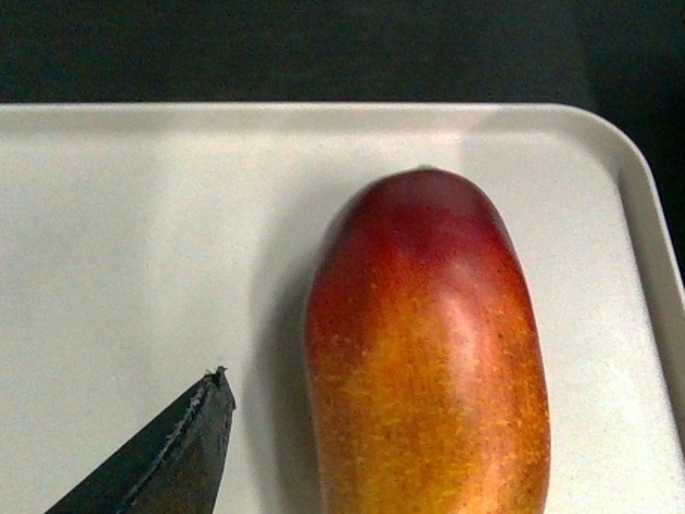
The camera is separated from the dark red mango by 0.128 meters.
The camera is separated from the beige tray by 0.196 meters.
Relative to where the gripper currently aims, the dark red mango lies 0.007 meters left and 0.020 meters down.
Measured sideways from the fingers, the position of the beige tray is 0.121 meters left.
